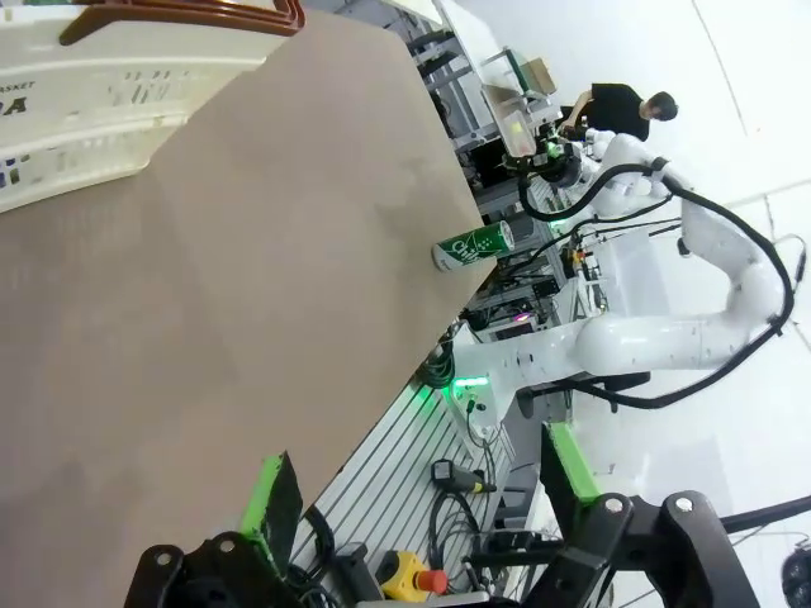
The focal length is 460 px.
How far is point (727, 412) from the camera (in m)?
2.533
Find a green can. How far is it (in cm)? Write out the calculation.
Position in the image: (479, 243)
Endpoints: (433, 259), (510, 234)
Size in the image = sqrt((510 - 433)^2 + (259 - 234)^2) = 81 px
True size ≈ 14.0 cm
Depth = focal length * true size / size in the image = 460 * 14.0 / 81 = 79.5 cm
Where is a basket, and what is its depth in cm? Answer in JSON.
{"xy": [63, 164], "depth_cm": 23.5}
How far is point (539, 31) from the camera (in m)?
3.043
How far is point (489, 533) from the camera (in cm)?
95.1
